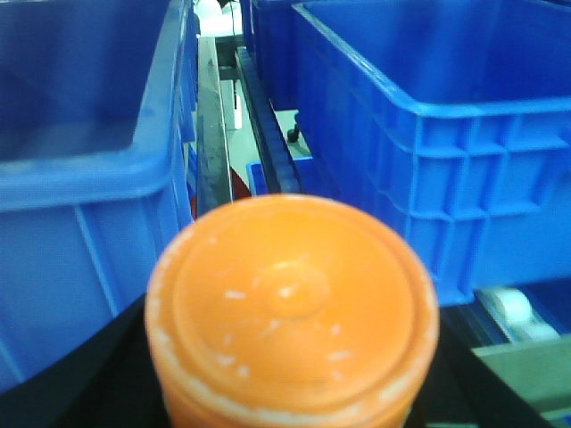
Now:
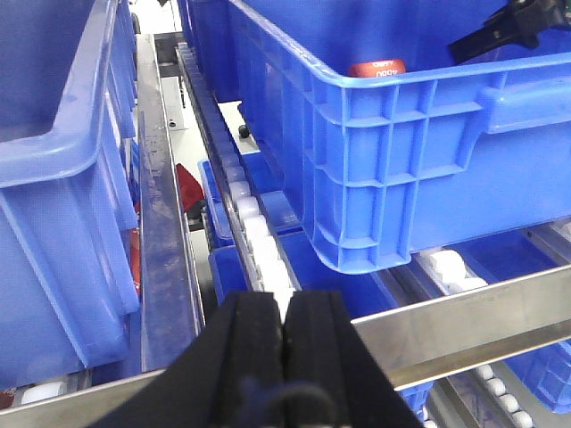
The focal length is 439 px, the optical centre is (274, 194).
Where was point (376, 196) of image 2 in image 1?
[442, 230]
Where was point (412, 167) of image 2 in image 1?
[485, 202]
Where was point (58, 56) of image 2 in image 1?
[129, 59]
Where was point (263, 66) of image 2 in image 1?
[327, 80]
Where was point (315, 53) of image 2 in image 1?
[379, 67]
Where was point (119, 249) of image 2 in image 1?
hidden
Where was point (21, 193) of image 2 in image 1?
[97, 205]
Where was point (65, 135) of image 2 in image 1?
[144, 151]
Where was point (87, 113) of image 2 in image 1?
[164, 130]
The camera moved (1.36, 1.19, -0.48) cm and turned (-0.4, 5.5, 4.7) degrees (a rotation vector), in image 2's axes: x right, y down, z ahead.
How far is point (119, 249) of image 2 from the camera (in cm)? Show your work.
Match in image 1: hidden, so can't triangulate
Depth ≈ 25.7 cm
